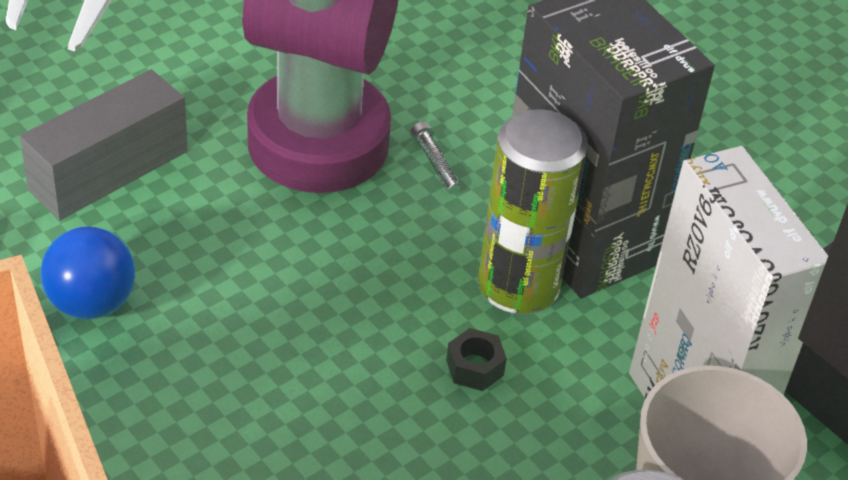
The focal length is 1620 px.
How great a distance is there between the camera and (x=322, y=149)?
42.18 inches

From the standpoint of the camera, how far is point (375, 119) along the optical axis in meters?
1.095

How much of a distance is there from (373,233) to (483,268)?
0.089m

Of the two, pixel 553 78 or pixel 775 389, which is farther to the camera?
pixel 553 78

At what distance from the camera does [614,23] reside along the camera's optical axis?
3.164 ft

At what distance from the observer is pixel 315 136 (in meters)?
1.078

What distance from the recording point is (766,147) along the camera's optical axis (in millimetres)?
1156

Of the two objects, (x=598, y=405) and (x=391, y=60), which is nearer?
(x=598, y=405)

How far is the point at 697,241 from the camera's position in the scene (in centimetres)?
87.8

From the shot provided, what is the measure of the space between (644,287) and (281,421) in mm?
258

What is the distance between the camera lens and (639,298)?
104.7 cm

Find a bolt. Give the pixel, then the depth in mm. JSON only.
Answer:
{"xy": [435, 155], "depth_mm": 1109}

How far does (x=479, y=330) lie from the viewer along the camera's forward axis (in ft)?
3.269

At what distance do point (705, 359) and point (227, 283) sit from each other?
31.2 cm

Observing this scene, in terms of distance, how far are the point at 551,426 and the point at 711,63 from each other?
235mm

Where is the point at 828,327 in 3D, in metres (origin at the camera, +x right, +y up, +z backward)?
(0.205, -0.044, -0.820)

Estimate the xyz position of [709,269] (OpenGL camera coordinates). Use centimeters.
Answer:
(15.4, -1.6, -87.3)

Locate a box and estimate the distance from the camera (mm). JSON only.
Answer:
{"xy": [728, 277], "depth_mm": 856}
